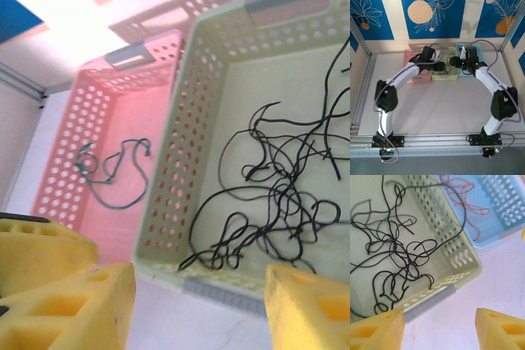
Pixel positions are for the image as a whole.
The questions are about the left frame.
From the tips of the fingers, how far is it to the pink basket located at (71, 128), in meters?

roughly 0.408 meters

